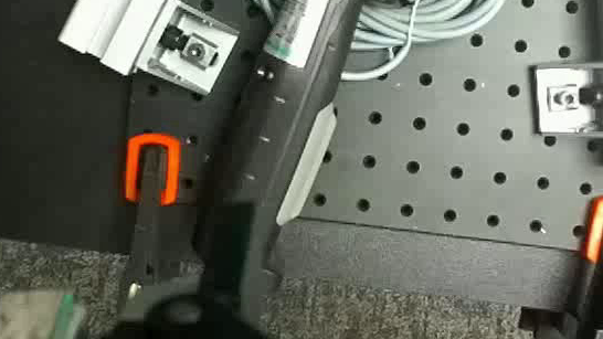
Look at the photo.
Checking the black handle @ (294,102) against the point at (66,306), the farther from the camera turns out to be the black handle @ (294,102).
Between the point at (553,177) and the point at (42,274), the one more in the foreground is the point at (553,177).
The distance from the camera to the platform @ (7,102) comes out to 44.5 cm.
The black handle @ (294,102) and the platform @ (7,102) are 16.1 cm apart.
The estimated depth of the point at (479,14) from the camera is 41.7 cm.
The camera depth at the point at (596,311) is 43.3 cm.
